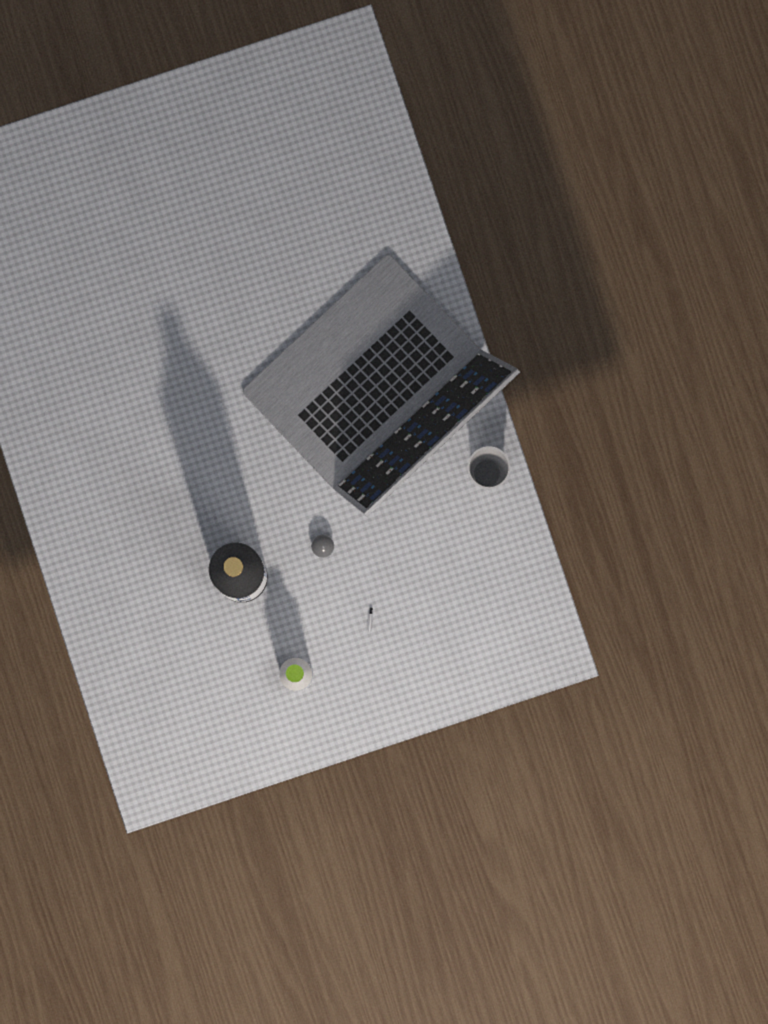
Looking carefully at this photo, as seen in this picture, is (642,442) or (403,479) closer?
(403,479)

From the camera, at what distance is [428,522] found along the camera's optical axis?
5.268 meters

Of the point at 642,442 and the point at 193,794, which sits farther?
the point at 642,442

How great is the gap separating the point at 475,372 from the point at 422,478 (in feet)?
0.691

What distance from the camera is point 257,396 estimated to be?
527.2cm

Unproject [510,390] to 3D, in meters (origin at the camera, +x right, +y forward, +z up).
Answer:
(0.245, 5.962, 0.235)

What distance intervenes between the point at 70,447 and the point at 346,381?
486 mm

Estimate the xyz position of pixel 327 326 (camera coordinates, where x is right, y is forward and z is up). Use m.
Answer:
(-0.097, 5.281, 0.318)

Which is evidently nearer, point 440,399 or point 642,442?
point 440,399

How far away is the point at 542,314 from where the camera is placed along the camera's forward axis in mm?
5973

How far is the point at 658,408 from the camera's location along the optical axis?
234.60 inches

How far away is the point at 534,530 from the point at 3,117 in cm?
147.5

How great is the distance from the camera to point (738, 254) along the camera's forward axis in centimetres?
598.1

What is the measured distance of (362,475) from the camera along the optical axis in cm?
520.4

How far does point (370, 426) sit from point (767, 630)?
42.26 inches

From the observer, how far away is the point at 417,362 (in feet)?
17.311

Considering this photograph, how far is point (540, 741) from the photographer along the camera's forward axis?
591.1 centimetres
